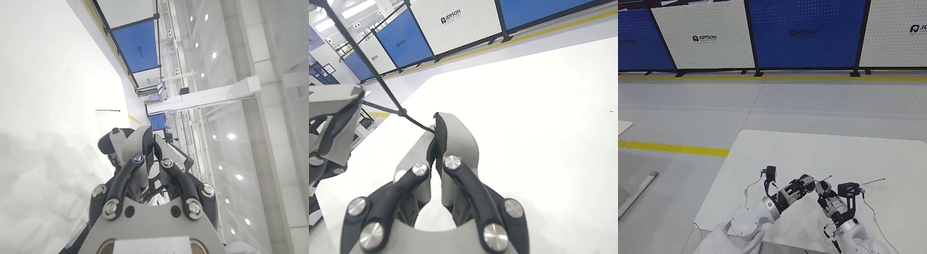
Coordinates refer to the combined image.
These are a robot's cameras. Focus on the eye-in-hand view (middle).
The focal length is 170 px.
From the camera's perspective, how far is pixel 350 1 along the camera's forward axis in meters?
4.490

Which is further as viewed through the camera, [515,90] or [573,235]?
[515,90]

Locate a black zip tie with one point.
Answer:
(375,72)

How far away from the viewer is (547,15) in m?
1.968

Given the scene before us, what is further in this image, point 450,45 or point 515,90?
point 450,45

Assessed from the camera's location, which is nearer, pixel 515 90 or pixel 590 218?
pixel 590 218

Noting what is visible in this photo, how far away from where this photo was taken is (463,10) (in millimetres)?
2259

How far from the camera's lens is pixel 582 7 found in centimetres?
182.4

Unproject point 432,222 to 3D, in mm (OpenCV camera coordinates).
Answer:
(-42, 131, 214)

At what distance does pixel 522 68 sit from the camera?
42.0 centimetres

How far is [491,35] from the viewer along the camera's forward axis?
237.1 centimetres

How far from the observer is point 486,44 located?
246.7 cm

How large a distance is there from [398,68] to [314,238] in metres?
3.504

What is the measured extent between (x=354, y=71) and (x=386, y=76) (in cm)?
121.6

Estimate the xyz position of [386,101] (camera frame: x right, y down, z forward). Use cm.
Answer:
(-135.3, -47.2, 267.9)

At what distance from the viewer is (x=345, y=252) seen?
0.051 m

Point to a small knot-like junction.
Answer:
(404, 112)

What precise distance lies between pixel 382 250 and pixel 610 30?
2070 millimetres

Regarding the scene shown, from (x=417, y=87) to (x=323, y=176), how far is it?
8.596 ft
